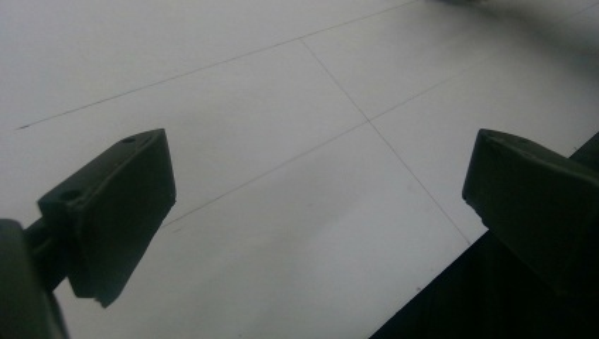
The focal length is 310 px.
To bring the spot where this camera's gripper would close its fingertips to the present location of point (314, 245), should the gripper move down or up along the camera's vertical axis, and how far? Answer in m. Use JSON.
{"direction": "down", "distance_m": 0.048}

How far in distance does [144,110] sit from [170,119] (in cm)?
1.7

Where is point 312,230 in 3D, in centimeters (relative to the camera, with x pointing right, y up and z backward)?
(0.8, -3.6, -18.0)

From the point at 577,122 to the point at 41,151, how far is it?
0.408m

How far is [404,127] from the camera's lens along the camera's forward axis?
231 millimetres

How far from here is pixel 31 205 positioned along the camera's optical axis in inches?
6.11

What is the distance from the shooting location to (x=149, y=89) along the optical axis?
201 mm

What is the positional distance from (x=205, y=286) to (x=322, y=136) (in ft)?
0.390

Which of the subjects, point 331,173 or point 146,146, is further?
point 331,173

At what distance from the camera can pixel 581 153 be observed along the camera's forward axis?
259 millimetres

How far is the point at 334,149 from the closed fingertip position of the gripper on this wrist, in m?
0.104

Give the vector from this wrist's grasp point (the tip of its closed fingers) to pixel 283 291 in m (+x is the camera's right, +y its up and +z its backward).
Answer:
(-0.013, -0.069, -0.054)

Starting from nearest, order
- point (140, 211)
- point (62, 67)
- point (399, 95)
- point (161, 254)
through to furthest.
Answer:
1. point (140, 211)
2. point (161, 254)
3. point (62, 67)
4. point (399, 95)

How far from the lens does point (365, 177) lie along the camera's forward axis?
0.204 meters

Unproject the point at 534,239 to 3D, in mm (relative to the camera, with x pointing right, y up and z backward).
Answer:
(55, -16, -71)

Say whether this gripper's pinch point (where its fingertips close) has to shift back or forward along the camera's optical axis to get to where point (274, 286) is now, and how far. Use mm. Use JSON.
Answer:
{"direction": "forward", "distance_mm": 54}

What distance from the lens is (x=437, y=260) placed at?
0.616 ft

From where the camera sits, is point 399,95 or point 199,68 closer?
point 199,68

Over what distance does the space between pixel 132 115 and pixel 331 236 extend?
5.66 inches

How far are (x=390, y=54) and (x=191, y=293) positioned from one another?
0.238 m

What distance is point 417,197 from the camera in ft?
0.674

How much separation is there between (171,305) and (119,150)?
0.338ft

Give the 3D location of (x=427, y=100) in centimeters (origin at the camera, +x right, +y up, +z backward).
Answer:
(10.4, 5.6, -24.9)

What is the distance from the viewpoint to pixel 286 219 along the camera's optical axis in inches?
7.08

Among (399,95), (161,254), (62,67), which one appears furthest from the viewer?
(399,95)

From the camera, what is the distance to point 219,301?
6.03 inches

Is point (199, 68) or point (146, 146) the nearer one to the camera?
point (146, 146)
